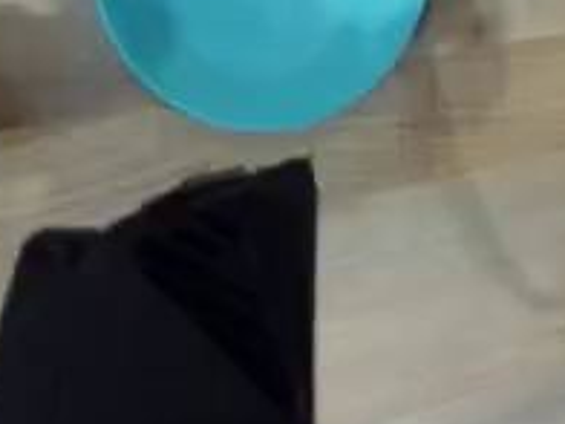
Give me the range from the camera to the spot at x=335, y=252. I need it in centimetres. 37.7cm.
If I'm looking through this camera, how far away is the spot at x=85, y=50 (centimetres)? 32.8cm.
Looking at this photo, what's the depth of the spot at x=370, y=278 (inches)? 15.2in.
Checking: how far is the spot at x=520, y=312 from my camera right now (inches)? 16.2in.
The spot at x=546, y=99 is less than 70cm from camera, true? Yep.
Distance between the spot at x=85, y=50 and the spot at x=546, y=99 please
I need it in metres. 0.173m.
